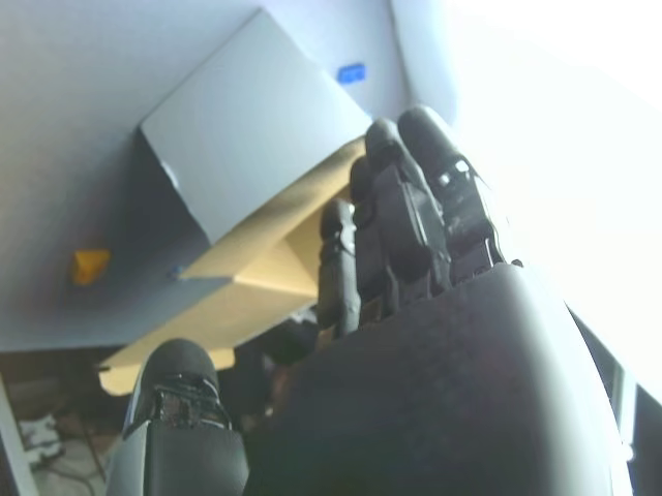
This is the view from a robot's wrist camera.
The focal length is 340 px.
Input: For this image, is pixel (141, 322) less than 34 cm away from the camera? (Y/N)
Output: N
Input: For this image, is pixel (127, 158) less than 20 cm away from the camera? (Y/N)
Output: N
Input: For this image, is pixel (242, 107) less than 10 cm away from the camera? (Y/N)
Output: N
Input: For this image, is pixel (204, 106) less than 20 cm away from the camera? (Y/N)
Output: N
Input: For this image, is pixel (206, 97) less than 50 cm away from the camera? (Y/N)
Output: Y
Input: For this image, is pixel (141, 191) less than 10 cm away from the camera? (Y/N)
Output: N
